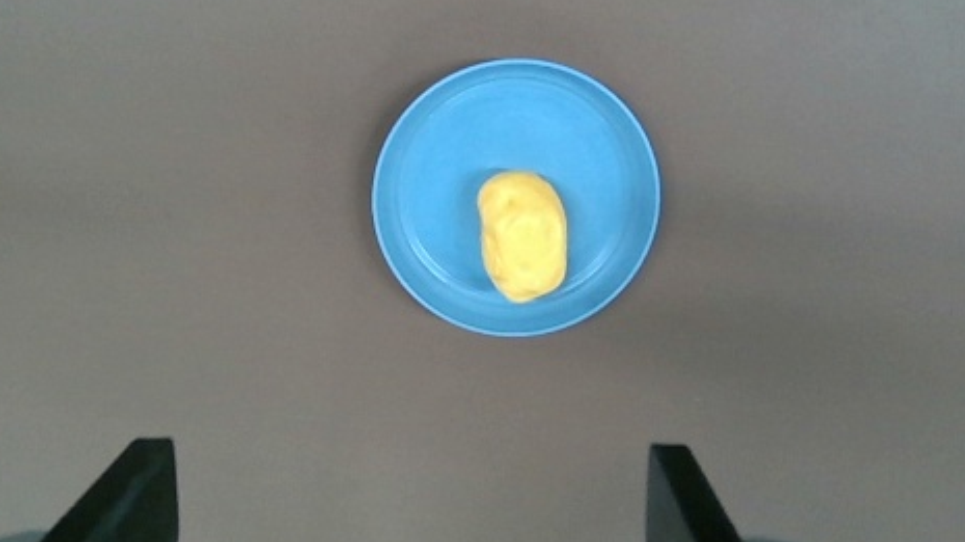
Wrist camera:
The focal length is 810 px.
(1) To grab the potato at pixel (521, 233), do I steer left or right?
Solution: Right
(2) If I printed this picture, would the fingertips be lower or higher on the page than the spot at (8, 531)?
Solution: Higher
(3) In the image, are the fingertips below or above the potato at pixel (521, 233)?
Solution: Below
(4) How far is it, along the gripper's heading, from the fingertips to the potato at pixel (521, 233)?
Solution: 36.7 centimetres
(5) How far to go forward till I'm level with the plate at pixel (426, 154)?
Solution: 39.9 centimetres
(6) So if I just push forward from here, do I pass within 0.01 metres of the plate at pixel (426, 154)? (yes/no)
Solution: No
